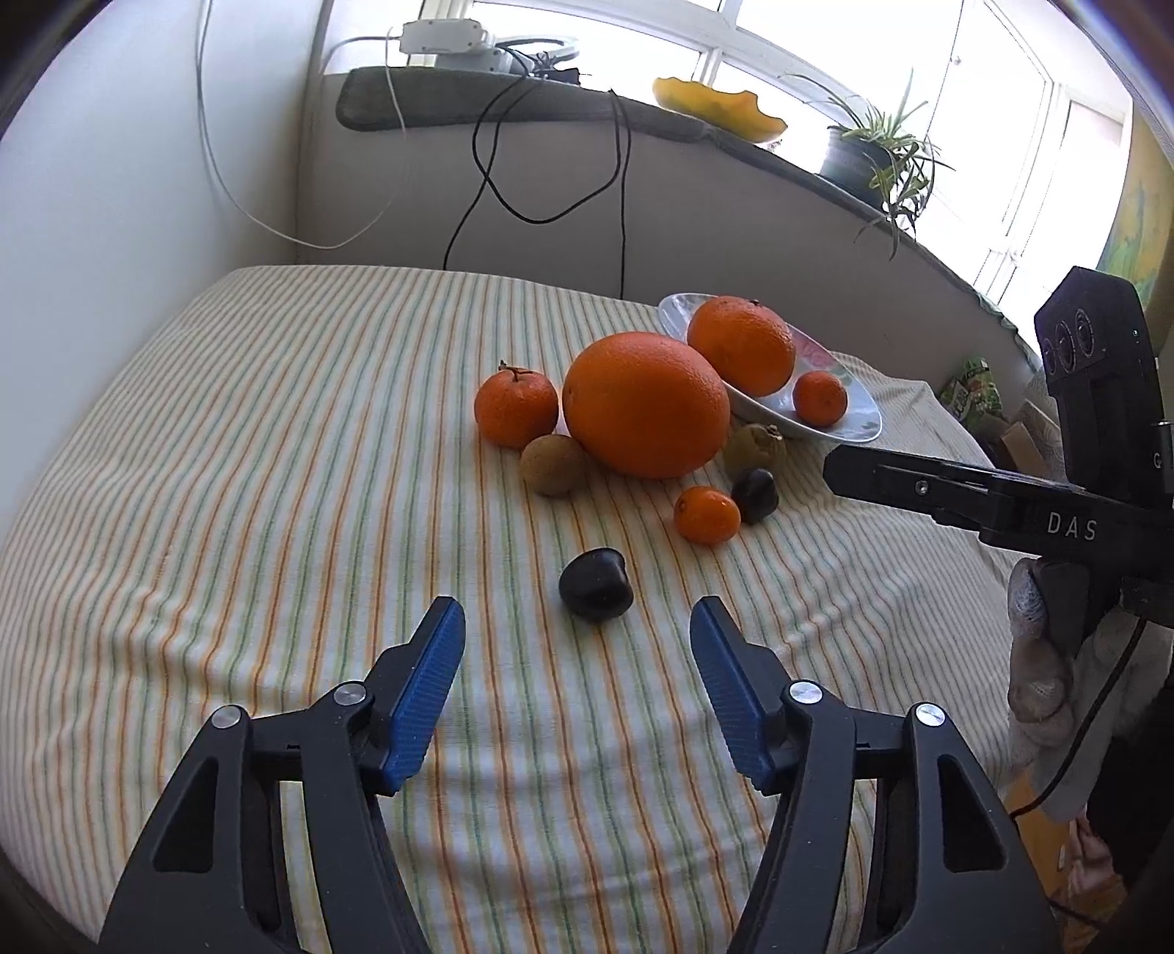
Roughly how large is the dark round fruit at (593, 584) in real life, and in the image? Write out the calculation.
Physical size ≈ 2.3 cm
Edge pixels: (585, 552), (603, 621)
Size in pixels = √((603 − 585)² + (621 − 552)²) = 71 px
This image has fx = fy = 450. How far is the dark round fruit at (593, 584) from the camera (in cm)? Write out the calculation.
Depth = focal length × physical size ÷ size in pixels = 450 × 2.3 ÷ 71 = 14.6 cm
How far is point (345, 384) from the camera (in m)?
0.20
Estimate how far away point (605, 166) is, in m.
0.42
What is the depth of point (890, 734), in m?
0.06
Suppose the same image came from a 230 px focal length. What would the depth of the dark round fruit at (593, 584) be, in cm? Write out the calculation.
Depth = focal length × physical size ÷ size in pixels = 230 × 2.3 ÷ 71 = 7.5 cm
